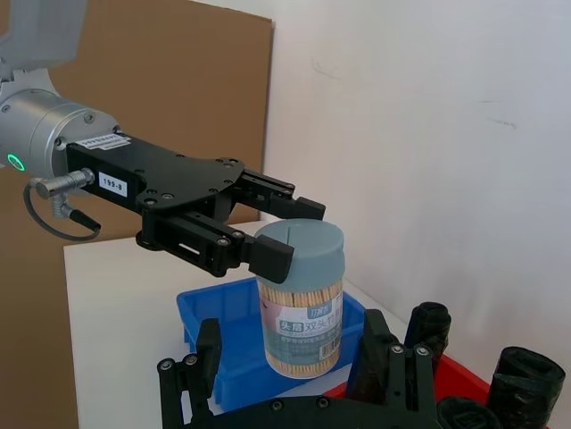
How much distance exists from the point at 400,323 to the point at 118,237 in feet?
2.047

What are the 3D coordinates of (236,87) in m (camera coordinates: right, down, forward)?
(-0.110, -0.299, 0.819)

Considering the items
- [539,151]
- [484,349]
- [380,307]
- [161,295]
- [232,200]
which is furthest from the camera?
[380,307]

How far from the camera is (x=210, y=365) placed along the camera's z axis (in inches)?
5.59

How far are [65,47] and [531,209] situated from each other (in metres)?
0.492

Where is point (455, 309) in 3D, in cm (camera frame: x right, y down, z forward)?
(25.9, 14.3, 52.8)

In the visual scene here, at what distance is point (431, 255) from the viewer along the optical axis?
55.3cm

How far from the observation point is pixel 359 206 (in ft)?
2.204

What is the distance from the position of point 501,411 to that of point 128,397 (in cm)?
40.0

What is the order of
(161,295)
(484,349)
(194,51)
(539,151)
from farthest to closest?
(194,51), (161,295), (484,349), (539,151)

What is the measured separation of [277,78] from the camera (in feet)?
2.733

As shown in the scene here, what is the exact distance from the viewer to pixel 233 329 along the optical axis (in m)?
0.544

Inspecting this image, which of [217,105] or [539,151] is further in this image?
[217,105]

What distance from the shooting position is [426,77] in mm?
523

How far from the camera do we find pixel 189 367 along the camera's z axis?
0.138m

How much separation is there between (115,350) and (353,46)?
0.628 m

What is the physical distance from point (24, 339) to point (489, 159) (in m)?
0.945

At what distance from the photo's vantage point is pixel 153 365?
1.538ft

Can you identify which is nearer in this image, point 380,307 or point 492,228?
point 492,228

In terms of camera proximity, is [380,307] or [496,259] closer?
[496,259]

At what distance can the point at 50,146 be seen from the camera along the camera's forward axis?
19.7 centimetres

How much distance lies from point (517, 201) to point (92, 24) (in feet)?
2.464

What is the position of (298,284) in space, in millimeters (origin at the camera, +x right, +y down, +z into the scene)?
(7, 34, 173)
